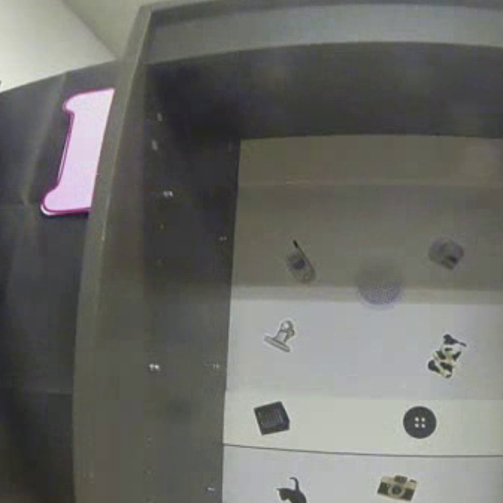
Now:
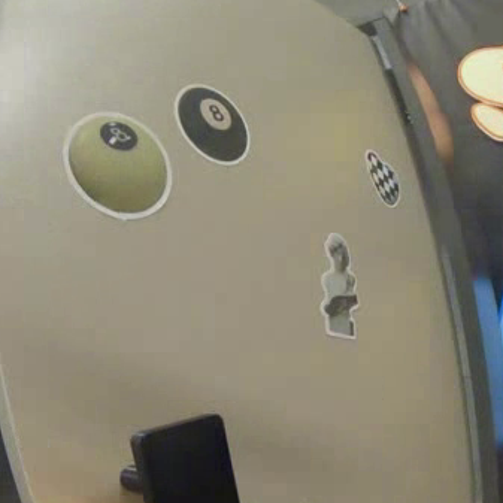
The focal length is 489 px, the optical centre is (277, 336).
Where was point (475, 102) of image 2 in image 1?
out of view
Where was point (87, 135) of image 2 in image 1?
out of view
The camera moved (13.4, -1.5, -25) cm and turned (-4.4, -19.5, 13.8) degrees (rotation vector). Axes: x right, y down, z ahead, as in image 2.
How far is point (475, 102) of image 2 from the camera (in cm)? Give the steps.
Match in image 1: out of view, so can't triangulate
Depth ~ 65.0 cm
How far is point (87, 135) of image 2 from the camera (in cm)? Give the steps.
Match in image 1: out of view, so can't triangulate
Depth ~ 14.7 cm
